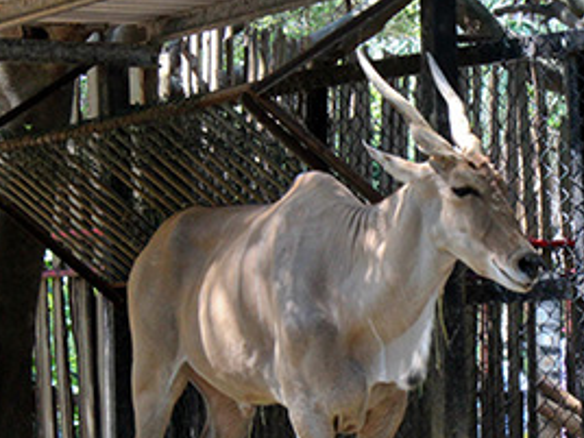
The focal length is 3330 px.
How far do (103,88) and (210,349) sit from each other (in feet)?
12.8

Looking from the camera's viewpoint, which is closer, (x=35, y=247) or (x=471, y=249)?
(x=471, y=249)

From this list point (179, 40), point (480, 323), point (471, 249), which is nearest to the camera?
point (471, 249)

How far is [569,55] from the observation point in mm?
15021

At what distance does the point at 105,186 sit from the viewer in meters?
17.5

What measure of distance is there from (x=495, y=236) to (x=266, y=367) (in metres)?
1.77

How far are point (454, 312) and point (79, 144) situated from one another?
281cm

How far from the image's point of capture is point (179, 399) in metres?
17.9

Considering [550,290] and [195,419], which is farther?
[195,419]

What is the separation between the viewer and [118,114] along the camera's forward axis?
53.1 ft

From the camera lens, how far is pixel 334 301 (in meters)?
14.4

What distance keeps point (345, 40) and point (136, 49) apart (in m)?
3.31

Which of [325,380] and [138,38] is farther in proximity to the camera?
[138,38]

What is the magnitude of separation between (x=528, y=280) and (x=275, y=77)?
6.24 feet

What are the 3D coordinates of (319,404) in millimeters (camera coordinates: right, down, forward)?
(115, 779, 14023)

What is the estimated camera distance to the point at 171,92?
2007 centimetres

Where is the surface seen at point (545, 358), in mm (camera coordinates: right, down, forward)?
(1436, 789, 18846)

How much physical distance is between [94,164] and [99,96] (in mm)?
1765

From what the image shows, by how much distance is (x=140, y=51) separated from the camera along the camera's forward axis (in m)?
18.7

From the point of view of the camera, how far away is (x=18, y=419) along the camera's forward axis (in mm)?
19048

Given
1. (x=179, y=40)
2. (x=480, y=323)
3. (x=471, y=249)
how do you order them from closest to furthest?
1. (x=471, y=249)
2. (x=480, y=323)
3. (x=179, y=40)

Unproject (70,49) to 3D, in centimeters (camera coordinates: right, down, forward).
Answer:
(-119, -92, 1802)

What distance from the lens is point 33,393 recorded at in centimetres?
1968
